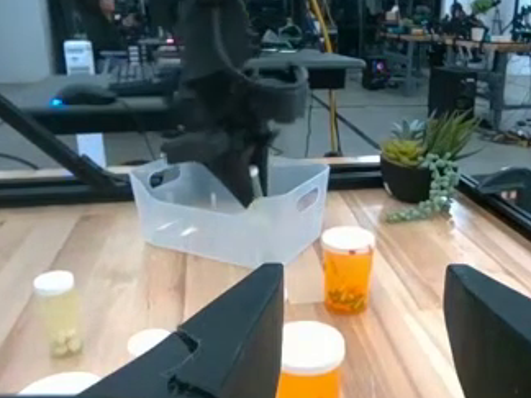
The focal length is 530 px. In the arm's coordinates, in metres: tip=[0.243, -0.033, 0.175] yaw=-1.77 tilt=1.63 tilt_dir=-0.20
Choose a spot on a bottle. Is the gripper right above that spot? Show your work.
Bottle: at (310, 384)
Spot straight below the gripper: below the image
Error right in the image ≈ -0.014 m
Error up in the image ≈ 0.149 m
Image right, in the arm's axes = (cos(yaw), sin(yaw)) = (cos(-1.77), sin(-1.77)) = (-0.198, -0.980)
Image up, in the arm's axes = (-sin(yaw), cos(yaw)) = (0.980, -0.198)
Move = error right * image right + error up * image up = -0.014 * (-0.198, -0.980) + 0.149 * (0.980, -0.198) = (0.149, -0.016) m
Target = tip + move = (0.243, -0.033) + (0.149, -0.016) = (0.392, -0.049) m
Length of the move = sqrt(0.149^2 + (-0.016)^2) = 0.150 m
Lined up (within 0.02 m)? 0.150 >= 0.02, so no
